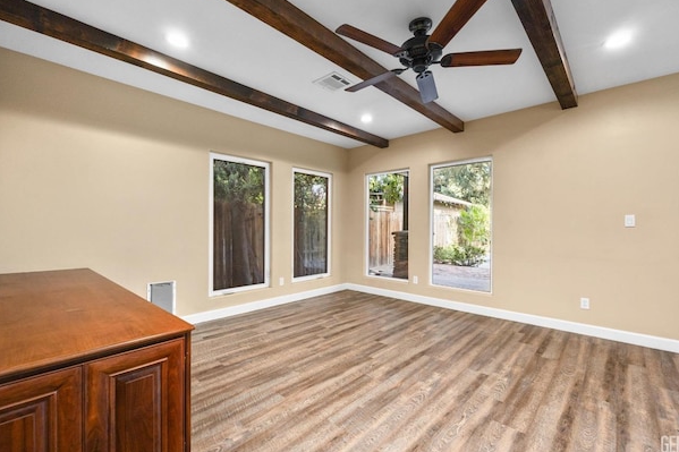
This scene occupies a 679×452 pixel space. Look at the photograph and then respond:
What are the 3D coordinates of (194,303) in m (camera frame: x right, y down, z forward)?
(-1.74, 0.92, 3.69)

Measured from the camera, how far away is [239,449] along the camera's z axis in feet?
5.43

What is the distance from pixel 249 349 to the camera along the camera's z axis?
2934mm

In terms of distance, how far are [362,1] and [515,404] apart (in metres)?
2.90

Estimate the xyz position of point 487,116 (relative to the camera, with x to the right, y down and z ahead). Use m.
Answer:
(1.98, -1.46, 4.06)

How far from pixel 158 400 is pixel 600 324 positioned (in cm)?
410

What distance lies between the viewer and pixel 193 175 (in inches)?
146

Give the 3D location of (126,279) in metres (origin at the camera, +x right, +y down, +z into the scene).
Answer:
(-2.20, 0.55, 3.18)

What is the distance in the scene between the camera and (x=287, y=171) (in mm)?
4714

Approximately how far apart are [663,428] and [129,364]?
9.32ft

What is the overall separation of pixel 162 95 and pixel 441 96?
3.14 m

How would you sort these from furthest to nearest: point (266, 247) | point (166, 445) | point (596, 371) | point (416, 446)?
point (266, 247) > point (596, 371) > point (416, 446) > point (166, 445)

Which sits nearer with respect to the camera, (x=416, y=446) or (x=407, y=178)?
(x=416, y=446)

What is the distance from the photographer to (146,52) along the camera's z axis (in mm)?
2572

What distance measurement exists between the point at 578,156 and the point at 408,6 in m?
2.67

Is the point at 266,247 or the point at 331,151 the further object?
the point at 331,151

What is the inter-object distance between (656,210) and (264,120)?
453cm

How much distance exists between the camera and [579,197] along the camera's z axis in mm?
3400

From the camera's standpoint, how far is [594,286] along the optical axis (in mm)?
3306

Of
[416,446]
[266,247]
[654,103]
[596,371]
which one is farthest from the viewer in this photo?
[266,247]

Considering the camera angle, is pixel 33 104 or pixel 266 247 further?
pixel 266 247

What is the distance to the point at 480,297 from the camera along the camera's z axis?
4123 mm

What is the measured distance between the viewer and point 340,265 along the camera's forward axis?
5.69 meters
